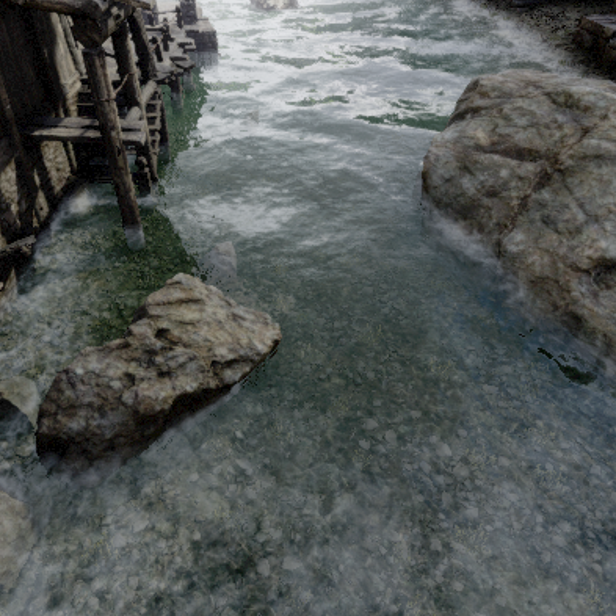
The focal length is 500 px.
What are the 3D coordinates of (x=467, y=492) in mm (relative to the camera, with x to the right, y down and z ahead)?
(2234, 2653, 7658)

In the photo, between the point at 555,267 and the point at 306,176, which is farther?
the point at 306,176

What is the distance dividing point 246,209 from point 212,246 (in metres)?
2.76

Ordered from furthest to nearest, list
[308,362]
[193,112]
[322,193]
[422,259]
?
1. [193,112]
2. [322,193]
3. [422,259]
4. [308,362]

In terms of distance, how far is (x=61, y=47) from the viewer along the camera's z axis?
12525 millimetres

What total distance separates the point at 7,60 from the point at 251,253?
21.8ft

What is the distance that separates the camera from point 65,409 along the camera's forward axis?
6647 mm

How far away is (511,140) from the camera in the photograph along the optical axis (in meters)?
11.8

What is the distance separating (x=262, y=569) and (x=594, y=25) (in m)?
23.5

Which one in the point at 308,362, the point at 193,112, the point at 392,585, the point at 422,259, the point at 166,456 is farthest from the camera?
the point at 193,112

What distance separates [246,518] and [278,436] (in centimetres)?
143

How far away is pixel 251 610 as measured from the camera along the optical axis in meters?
6.23

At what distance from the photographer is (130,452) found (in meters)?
6.96

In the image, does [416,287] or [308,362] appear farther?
[416,287]

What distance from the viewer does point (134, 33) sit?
12823 mm

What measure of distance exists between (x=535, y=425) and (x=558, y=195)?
4.76 meters

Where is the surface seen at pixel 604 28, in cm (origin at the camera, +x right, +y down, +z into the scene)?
(1100, -1058, 2026)

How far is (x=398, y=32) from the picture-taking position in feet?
91.7

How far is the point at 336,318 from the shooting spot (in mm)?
10404

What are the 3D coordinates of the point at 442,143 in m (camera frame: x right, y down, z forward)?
(3.22, -4.07, 12.76)

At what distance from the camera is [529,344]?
10100 millimetres

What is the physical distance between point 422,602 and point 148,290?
24.7 ft

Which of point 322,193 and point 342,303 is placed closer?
point 342,303
